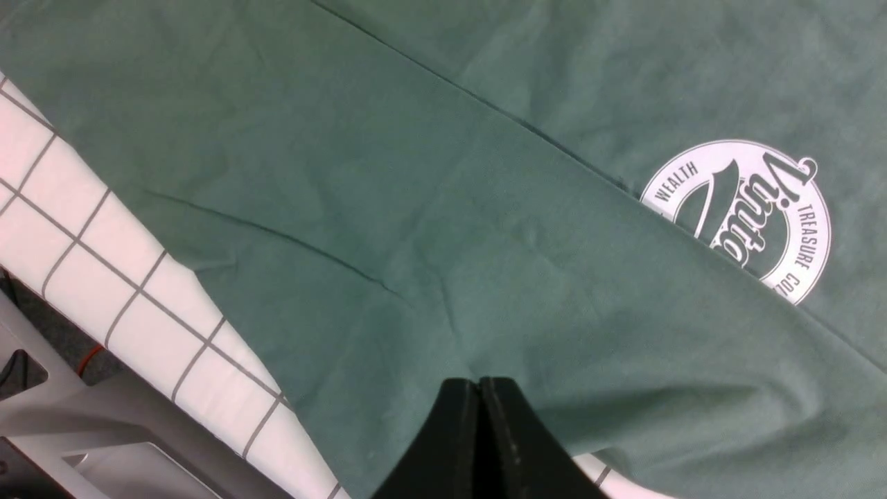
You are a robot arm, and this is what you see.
What's the white logo at (x=734, y=191)'s width, in centimeters?
5.2 centimeters.
How much distance separates the camera from the white logo at (x=734, y=191), in centimeters?
28.2 centimeters.
Check the length of the white logo at (x=734, y=191). Report lengths in centimeters.
7.4 centimeters.
If I'm looking through this camera, how far away is the white grid-lined cover at (x=81, y=251), in centimeters?
34.6 centimeters.
distance from the white grid-lined cover at (x=81, y=251) to the white logo at (x=734, y=191), in centimeters?
33.7 centimeters.
